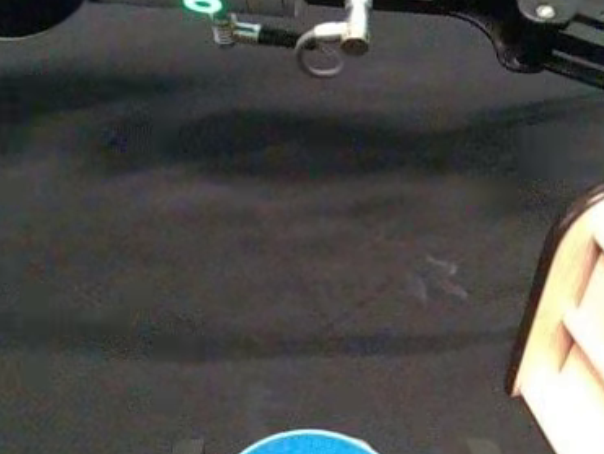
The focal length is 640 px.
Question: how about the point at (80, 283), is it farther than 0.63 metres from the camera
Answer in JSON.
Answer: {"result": false}

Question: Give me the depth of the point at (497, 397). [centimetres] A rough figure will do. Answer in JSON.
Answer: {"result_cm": 24}

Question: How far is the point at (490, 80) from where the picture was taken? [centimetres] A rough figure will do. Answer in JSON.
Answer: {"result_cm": 41}

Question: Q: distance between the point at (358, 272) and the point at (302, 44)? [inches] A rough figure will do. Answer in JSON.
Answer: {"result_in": 4}

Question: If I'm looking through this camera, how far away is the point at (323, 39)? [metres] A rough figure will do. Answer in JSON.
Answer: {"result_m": 0.22}

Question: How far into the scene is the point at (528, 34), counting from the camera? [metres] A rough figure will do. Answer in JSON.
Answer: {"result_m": 0.21}

